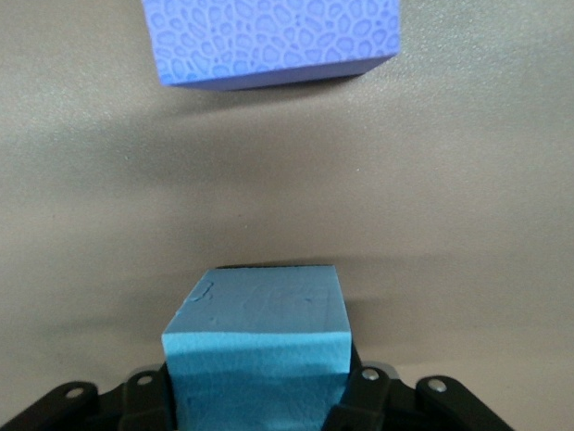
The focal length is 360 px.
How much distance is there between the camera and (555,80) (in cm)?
13.6

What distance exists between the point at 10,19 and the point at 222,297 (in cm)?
14.0

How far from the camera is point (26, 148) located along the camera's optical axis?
161mm

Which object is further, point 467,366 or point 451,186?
point 467,366

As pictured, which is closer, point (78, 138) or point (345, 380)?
point (345, 380)

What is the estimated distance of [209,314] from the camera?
12.6 cm

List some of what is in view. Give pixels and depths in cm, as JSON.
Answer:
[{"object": "purple block", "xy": [272, 35], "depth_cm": 8.4}, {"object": "blue block", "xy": [258, 350], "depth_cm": 11.3}]

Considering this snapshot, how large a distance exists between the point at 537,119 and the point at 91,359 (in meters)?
0.24

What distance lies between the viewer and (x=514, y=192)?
0.15 meters

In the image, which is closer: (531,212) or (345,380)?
(345,380)

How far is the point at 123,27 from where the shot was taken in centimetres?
14.3

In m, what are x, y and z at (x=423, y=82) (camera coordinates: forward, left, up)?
(0.140, -0.054, 0.053)

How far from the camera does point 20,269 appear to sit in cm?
17.9

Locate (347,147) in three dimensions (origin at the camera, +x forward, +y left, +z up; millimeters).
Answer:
(150, -25, 28)

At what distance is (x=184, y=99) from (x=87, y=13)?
4.9cm

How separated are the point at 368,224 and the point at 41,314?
0.568 ft

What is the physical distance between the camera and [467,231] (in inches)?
6.16

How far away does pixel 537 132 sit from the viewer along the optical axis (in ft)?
0.47
